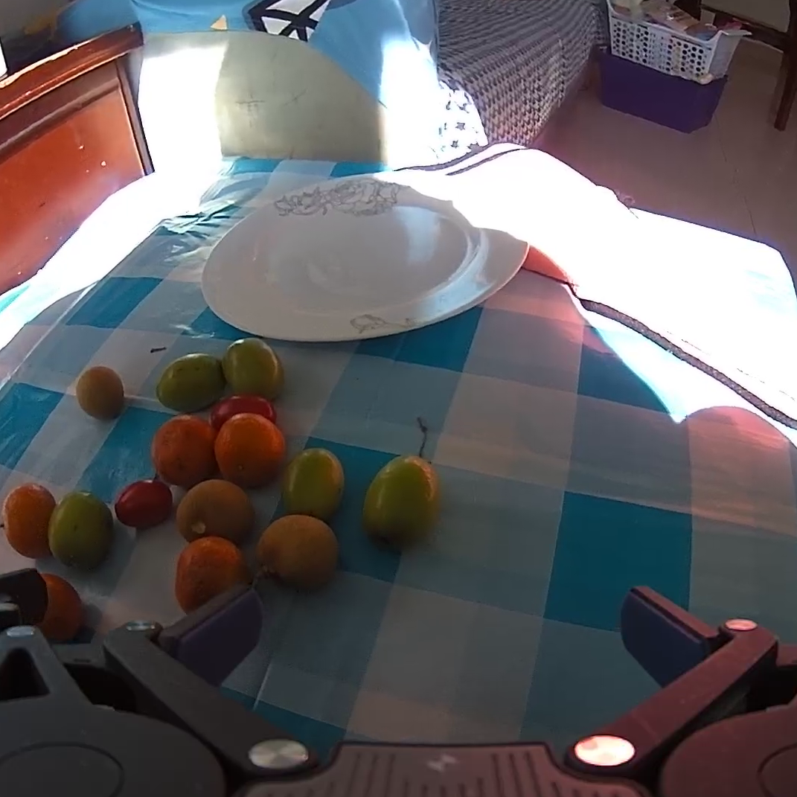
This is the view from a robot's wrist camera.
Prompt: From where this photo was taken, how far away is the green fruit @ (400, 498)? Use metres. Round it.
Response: ~0.20 m

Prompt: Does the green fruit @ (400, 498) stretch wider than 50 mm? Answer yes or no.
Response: no

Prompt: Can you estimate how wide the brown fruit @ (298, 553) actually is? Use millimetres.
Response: ~29 mm

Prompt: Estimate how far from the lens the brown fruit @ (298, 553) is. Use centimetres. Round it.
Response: ~18 cm

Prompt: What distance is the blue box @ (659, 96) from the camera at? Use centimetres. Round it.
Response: ~134 cm

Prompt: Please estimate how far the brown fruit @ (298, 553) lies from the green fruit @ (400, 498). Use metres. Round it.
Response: ~0.04 m

